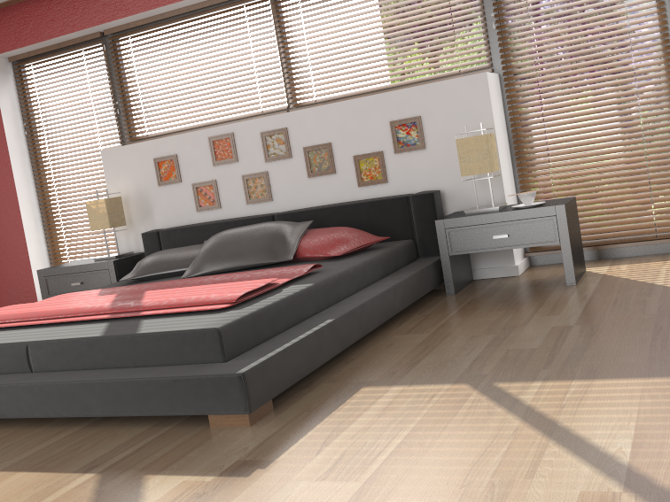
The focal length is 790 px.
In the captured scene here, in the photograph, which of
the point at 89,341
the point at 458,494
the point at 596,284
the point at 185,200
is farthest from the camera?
the point at 185,200

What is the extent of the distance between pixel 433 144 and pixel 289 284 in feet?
5.25

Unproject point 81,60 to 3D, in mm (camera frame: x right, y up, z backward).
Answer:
(-1962, 1473, -6044)

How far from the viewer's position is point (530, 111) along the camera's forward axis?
4692mm

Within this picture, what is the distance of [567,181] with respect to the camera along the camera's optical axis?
15.3ft

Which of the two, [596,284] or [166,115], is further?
[166,115]

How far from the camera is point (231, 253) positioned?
4435 millimetres

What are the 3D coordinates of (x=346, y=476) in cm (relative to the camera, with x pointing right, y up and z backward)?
(3, -59, -206)

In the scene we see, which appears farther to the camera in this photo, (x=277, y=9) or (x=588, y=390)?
(x=277, y=9)

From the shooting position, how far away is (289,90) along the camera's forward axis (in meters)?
5.34

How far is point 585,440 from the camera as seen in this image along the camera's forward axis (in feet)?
6.67

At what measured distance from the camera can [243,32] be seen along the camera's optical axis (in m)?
5.43

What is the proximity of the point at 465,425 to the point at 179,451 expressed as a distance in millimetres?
895

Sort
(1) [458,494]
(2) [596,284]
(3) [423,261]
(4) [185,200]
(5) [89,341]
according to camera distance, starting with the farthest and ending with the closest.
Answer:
1. (4) [185,200]
2. (3) [423,261]
3. (2) [596,284]
4. (5) [89,341]
5. (1) [458,494]

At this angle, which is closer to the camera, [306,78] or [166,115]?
[306,78]

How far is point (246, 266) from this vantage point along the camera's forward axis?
4370 mm

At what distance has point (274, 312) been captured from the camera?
10.2ft

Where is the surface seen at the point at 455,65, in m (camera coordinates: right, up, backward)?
(0.75, 1.16, -4.85)

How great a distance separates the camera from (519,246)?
4.13 meters

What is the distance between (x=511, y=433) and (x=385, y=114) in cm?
295

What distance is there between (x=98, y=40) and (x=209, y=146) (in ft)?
4.78

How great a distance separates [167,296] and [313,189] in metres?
1.83

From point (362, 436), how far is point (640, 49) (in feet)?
10.4
